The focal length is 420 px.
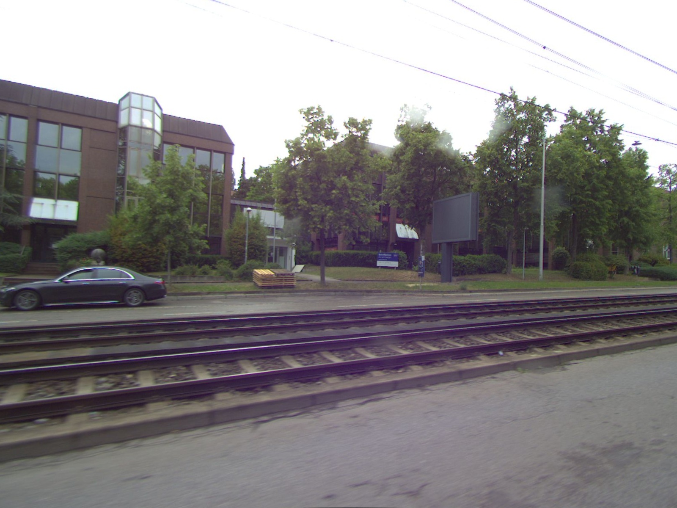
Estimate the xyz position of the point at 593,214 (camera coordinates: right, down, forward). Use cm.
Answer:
(2246, -335, 3596)

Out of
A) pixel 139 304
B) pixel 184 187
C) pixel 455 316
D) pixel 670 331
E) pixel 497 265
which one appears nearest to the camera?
pixel 670 331

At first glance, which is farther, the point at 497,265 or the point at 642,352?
the point at 497,265

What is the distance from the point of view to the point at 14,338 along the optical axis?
6.62m

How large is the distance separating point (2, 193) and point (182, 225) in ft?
40.6

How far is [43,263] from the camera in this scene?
85.8 ft

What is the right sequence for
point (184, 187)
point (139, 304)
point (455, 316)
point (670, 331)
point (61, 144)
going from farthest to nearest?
point (61, 144) → point (184, 187) → point (139, 304) → point (455, 316) → point (670, 331)

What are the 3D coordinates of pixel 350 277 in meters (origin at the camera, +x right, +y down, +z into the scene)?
(0.84, 1.48, 27.91)

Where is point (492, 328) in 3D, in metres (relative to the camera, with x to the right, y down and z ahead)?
(3.34, 1.55, 8.92)

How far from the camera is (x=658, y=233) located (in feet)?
152

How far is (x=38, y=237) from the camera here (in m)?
30.9

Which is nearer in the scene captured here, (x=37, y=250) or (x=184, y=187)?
(x=184, y=187)

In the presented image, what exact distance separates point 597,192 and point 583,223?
277 cm

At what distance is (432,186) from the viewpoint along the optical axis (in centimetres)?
2911

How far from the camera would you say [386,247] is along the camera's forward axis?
1521 inches

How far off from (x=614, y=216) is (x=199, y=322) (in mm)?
47200

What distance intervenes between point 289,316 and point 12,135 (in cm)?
3361

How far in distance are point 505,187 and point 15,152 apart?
3424cm

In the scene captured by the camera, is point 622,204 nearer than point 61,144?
No

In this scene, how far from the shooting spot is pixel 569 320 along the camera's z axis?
10.2 metres

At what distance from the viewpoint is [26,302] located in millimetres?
14486

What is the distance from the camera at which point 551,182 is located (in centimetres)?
3469

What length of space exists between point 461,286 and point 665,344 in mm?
16716
